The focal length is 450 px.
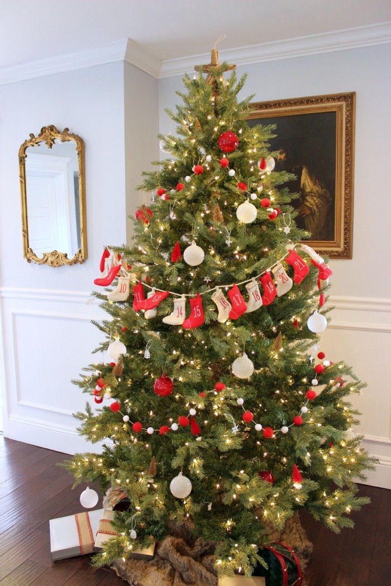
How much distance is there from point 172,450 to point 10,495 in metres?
1.33

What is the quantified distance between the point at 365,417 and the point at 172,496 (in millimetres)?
1428

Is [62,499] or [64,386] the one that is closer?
[62,499]

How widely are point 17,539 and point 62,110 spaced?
252 centimetres

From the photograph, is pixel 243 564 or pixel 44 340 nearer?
pixel 243 564

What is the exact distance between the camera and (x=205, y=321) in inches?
69.2

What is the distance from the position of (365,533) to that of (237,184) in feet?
6.25

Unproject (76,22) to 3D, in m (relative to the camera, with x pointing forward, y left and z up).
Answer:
(2.33, 0.62, 1.42)

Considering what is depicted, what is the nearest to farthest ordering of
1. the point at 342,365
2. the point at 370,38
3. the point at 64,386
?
the point at 342,365
the point at 370,38
the point at 64,386

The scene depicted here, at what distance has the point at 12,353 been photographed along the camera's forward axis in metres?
3.33

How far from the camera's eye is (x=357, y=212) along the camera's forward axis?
2621 mm

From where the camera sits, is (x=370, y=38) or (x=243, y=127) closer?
(x=243, y=127)

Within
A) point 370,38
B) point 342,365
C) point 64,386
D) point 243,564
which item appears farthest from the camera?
point 64,386

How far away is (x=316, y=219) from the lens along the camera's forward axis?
2.69 m

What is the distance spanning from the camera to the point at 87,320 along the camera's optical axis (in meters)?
2.95

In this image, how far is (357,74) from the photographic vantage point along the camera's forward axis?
8.23 ft

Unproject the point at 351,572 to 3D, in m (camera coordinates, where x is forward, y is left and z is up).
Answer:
(2.05, -0.72, -1.29)

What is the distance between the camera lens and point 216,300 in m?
1.70

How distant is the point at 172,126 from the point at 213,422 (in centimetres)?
199

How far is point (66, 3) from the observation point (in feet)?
6.95

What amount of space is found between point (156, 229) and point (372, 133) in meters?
1.51

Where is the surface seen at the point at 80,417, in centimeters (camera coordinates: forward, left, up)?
(214, 55, -60)

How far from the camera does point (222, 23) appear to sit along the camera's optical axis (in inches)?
92.0
